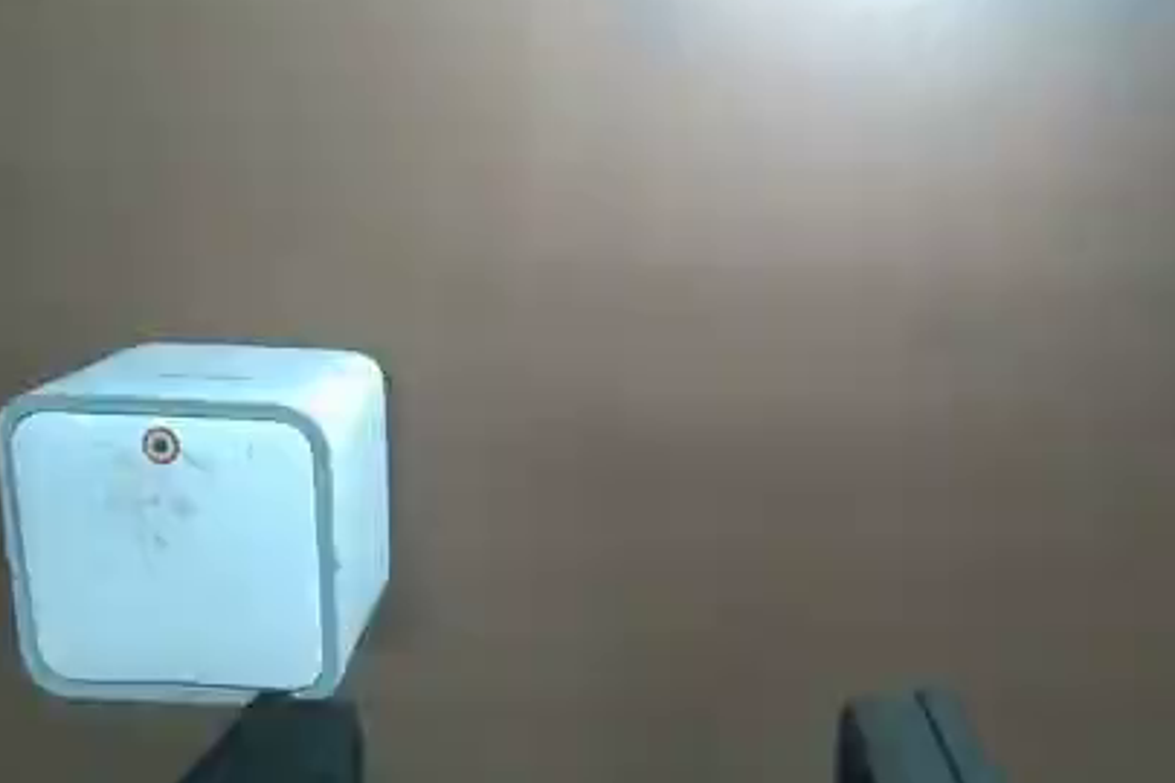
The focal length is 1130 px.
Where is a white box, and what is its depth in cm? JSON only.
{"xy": [190, 485], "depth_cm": 48.9}
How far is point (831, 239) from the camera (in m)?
0.582
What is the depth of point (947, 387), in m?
0.604
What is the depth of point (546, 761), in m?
0.666
